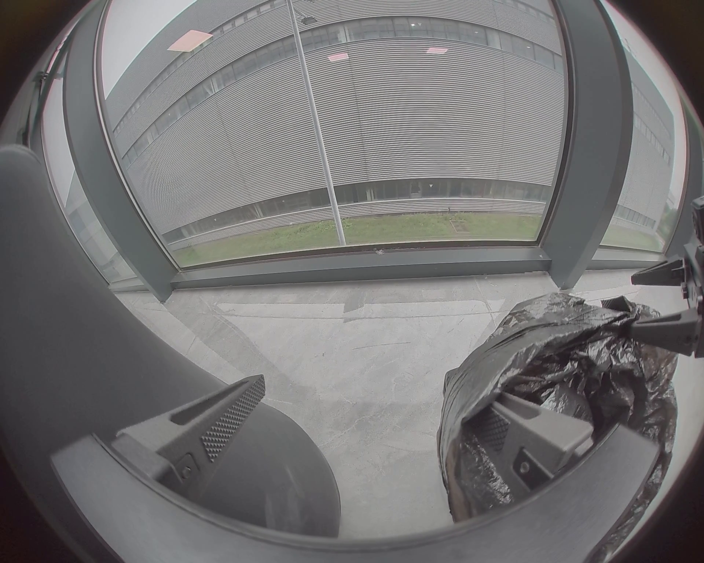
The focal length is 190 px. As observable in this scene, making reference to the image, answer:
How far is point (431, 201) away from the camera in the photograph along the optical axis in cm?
43.6

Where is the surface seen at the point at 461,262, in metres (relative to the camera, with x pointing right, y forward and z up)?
(0.268, 0.436, 0.051)

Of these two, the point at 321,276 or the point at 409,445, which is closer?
the point at 409,445

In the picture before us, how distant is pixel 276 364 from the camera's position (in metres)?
0.368

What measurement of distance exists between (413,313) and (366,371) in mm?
163

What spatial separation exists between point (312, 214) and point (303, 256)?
0.411 ft

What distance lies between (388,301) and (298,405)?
0.291m

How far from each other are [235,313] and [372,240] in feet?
1.437

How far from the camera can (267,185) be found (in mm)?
447

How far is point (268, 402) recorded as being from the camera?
0.311m

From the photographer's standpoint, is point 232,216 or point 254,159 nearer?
point 254,159

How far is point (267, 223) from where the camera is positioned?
520mm

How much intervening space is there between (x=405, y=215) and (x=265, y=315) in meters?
0.445

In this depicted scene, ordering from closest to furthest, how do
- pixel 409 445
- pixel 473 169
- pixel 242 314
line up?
pixel 409 445 < pixel 473 169 < pixel 242 314

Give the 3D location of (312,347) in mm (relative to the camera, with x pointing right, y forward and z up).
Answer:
(-85, 387, -134)

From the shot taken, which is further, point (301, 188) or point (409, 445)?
point (301, 188)

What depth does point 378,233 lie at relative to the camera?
50.9 cm

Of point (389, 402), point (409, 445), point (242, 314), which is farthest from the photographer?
point (242, 314)

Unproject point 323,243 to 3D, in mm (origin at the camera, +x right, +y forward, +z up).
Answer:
(-85, 546, 115)

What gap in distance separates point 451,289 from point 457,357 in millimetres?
176

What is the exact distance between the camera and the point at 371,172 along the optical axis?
1.342 ft

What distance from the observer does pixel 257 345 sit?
0.407m

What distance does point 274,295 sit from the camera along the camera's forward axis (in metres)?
0.515
